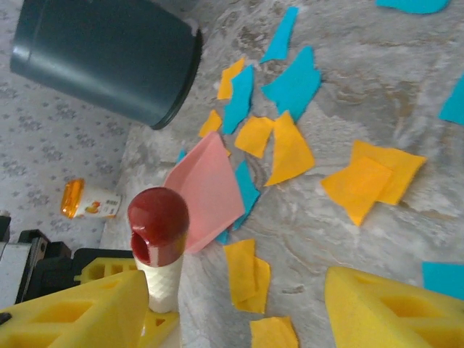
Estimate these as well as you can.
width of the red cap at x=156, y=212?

Best guess: 2.0 centimetres.

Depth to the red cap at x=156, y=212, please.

Its depth is about 10.0 centimetres.

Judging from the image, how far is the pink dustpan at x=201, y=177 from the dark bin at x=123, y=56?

Somewhere around 24.9 centimetres.

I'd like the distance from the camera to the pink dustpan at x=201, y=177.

The camera is 40.4 centimetres from the pink dustpan at x=201, y=177.

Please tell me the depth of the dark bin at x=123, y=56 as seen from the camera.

It's about 46.3 centimetres away.

